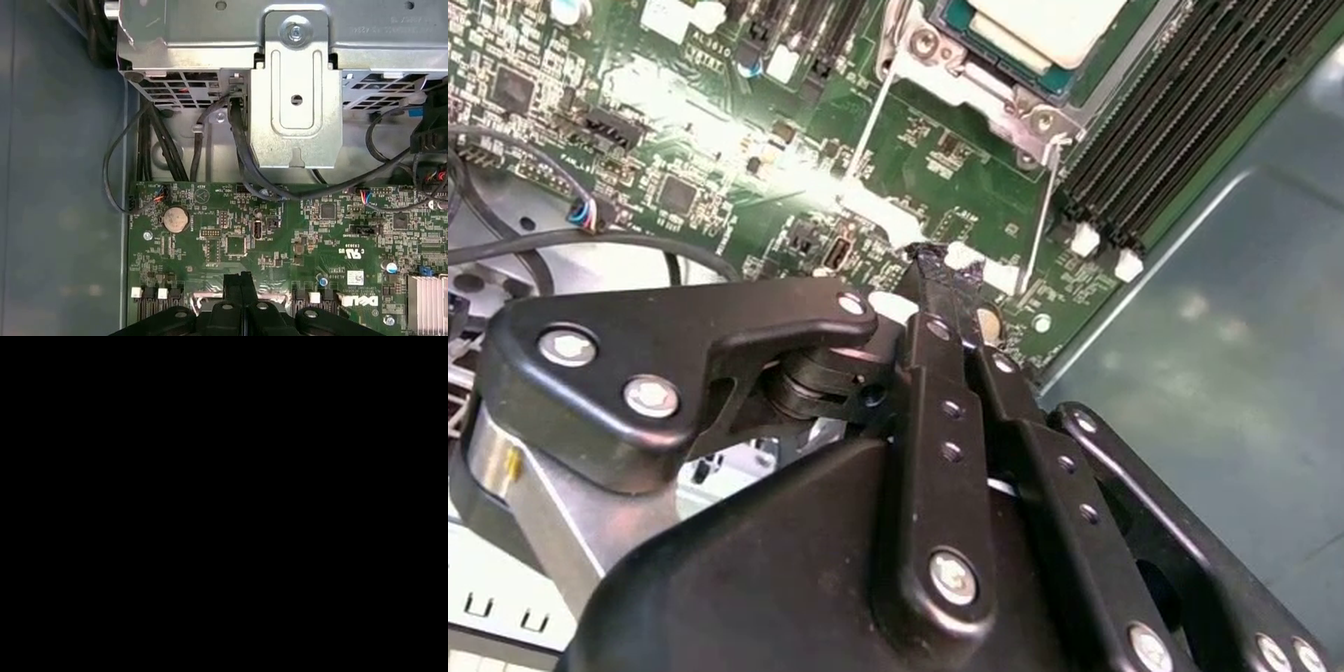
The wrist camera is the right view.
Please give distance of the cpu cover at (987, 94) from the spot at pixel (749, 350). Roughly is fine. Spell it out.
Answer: one hundred thirty-two millimetres
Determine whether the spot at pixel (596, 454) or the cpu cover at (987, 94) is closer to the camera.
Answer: the spot at pixel (596, 454)
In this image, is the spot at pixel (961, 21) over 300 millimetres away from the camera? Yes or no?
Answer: no
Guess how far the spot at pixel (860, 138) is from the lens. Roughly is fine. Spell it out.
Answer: one hundred ninety-nine millimetres
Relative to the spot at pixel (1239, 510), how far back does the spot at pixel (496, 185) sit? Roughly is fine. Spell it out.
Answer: sixty-three millimetres
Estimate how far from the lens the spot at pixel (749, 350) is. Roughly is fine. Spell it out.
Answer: ninety-two millimetres
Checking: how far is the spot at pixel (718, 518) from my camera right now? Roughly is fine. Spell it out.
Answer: sixty-three millimetres
